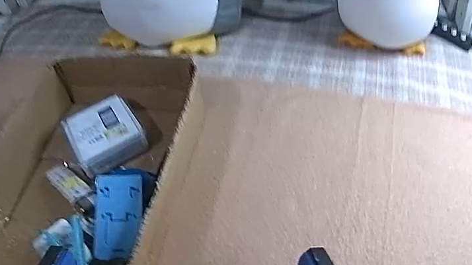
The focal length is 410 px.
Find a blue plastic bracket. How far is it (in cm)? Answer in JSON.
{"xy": [118, 212], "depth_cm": 31.9}
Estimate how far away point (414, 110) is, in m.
0.36
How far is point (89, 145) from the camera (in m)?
0.37
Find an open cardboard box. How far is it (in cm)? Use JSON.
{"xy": [177, 152], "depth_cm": 32.2}
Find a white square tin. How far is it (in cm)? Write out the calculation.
Pixel: (104, 129)
Opposite edges: (71, 151), (139, 119)
Size in pixels = √((139 - 71)² + (151 - 119)²) = 75 px
Physical size ≈ 7.1 cm
Depth = focal length × physical size / size in pixels = 410 × 7.1 / 75 = 38.8 cm
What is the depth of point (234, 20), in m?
0.48
